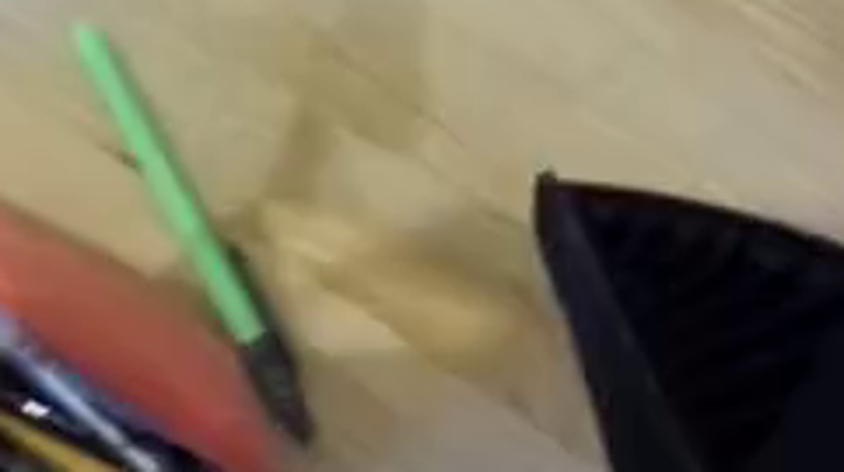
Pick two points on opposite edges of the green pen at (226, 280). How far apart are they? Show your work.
Physical size ≈ 14.6 cm
Edges: (83, 25), (312, 434)
Size in pixels = √((312 − 83)² + (434 − 25)²) = 469 px
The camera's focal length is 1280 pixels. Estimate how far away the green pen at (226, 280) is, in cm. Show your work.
Depth = focal length × physical size ÷ size in pixels = 1280 × 14.6 ÷ 469 = 39.8 cm
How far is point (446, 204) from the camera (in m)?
0.396
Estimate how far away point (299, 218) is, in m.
0.400
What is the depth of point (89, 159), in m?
0.410
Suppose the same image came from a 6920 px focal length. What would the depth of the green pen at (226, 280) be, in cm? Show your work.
Depth = focal length × physical size ÷ size in pixels = 6920 × 14.6 ÷ 469 = 215.4 cm
